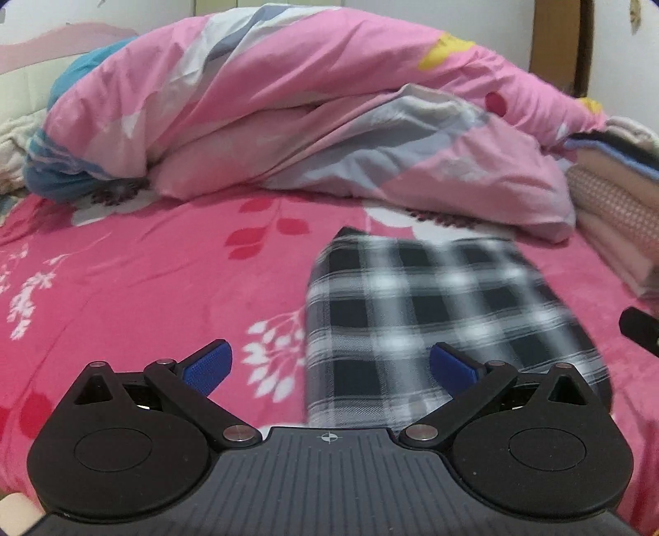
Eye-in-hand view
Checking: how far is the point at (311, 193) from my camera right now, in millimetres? approx. 479 mm
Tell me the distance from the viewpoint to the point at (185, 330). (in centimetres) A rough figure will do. approx. 24 cm
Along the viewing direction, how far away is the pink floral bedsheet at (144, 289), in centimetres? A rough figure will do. approx. 28 cm
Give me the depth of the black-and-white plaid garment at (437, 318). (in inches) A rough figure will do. approx. 9 in
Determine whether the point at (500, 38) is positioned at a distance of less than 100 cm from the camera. no
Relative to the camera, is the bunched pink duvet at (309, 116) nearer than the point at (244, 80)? no
